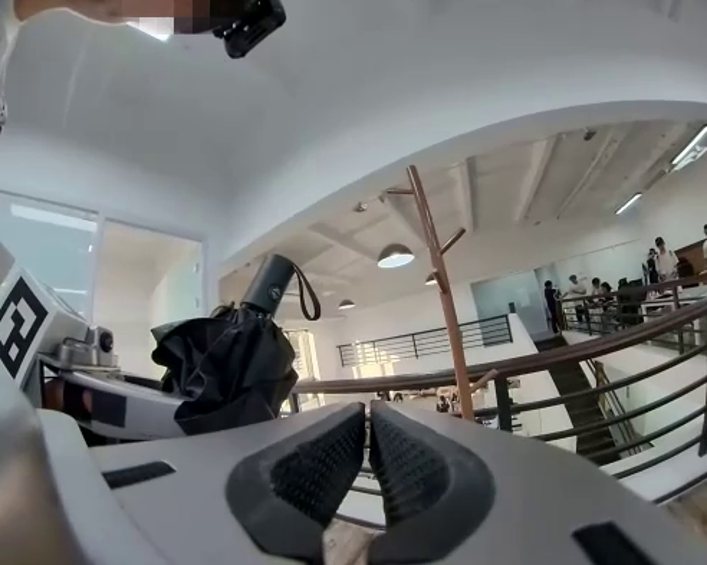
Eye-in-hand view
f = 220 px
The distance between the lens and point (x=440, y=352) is 6.1 meters.
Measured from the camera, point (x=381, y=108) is 1.2 meters away.
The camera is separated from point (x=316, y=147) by 1.5 meters.
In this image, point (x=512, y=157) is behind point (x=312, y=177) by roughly 1.3 meters.
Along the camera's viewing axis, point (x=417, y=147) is 1.2 meters out.
